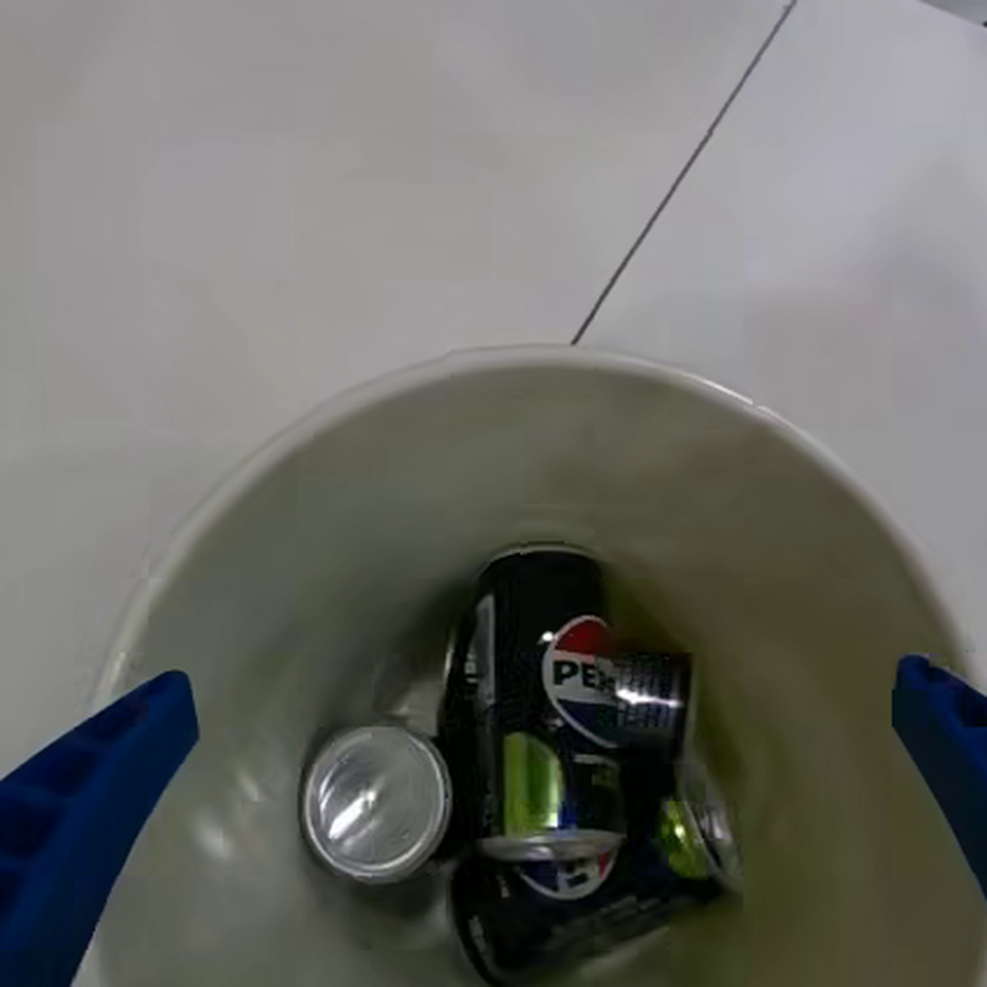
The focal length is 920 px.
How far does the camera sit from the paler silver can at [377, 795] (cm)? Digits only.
29.8

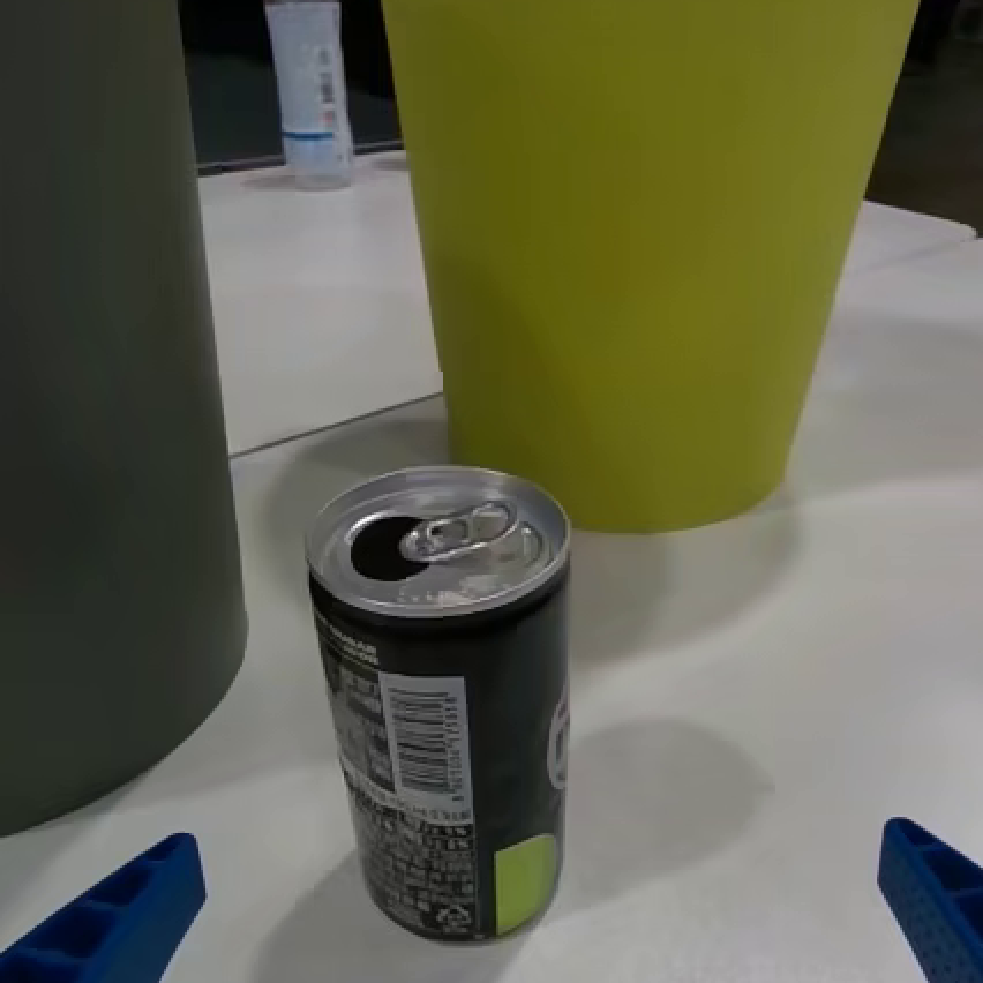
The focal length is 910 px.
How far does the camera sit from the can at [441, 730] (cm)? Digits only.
17.6

